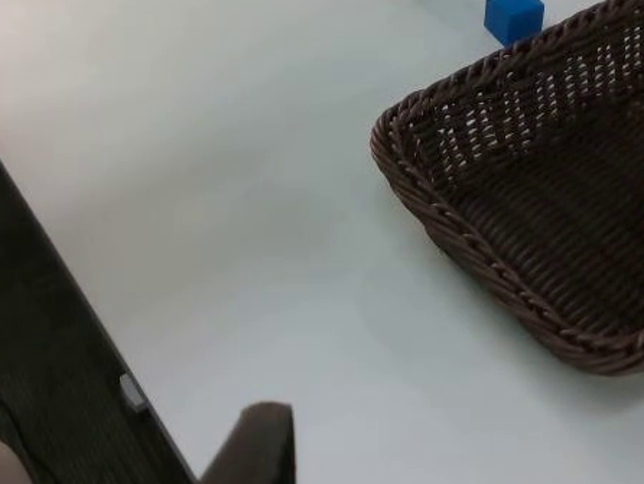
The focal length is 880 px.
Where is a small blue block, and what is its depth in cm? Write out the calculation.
Position in the image: (513, 19)
Edge pixels: (484, 25), (540, 2)
Size in pixels = √((540 - 484)² + (25 - 2)²) = 61 px
Actual size ≈ 4.3 cm
Distance from the camera = focal length × actual size / size in pixels = 880 × 4.3 / 61 = 62.0 cm
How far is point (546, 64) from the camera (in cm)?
51.1
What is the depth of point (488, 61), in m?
0.500
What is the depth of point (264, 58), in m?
0.621
